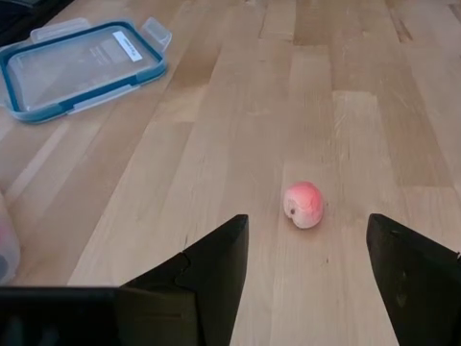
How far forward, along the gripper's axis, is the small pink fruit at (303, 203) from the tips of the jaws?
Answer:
103 mm
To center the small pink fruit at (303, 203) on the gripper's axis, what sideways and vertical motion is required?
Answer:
9 mm right, 37 mm down
